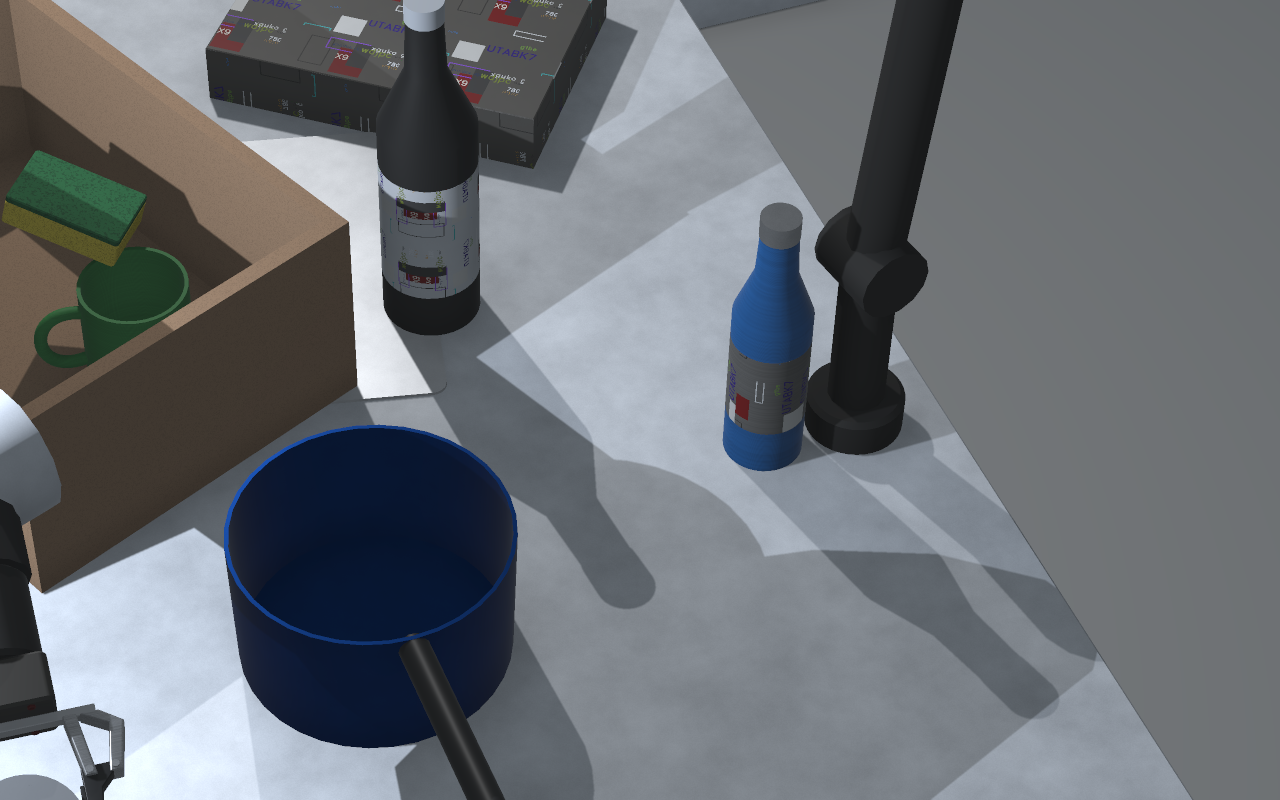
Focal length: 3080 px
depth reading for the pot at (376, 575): 7 feet
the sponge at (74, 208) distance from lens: 8 feet
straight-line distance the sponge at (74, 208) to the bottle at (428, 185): 1 foot
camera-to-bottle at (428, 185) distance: 7 feet
